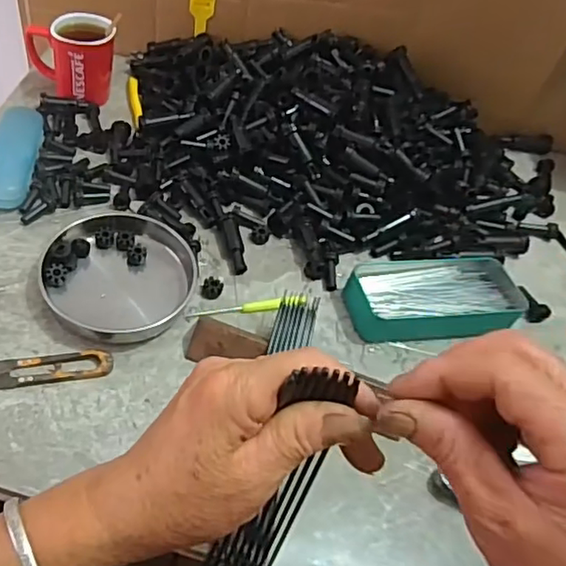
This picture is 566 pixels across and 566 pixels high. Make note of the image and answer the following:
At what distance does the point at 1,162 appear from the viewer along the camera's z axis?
0.561 metres

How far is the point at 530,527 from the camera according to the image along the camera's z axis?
236mm

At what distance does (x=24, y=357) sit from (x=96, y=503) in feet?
0.811

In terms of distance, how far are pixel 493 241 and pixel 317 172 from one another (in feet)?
0.650

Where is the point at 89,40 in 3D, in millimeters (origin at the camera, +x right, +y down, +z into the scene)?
(-240, -302, 680)

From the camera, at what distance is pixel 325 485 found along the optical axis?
1.568 ft

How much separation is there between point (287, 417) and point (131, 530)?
8.3 cm

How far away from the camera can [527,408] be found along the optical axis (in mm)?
235

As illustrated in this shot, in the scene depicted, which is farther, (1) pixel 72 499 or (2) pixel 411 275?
(2) pixel 411 275

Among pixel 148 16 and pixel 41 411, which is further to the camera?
pixel 148 16

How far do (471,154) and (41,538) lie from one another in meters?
0.650

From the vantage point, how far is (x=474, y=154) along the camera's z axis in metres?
0.755

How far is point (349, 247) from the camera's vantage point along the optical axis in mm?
635

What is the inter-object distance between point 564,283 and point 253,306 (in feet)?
1.120

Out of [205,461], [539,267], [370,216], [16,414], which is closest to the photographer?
[205,461]

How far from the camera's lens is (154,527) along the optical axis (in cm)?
25.1

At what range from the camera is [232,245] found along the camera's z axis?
23.19 inches

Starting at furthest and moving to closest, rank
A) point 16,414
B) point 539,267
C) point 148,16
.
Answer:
1. point 148,16
2. point 539,267
3. point 16,414

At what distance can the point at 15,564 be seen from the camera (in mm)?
244

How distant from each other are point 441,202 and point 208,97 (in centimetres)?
28.0

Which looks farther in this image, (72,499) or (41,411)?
(41,411)

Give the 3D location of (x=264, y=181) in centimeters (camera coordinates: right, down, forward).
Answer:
(-2.7, -11.4, 65.7)

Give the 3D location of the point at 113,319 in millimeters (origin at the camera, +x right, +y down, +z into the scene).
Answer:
(-155, 32, 511)
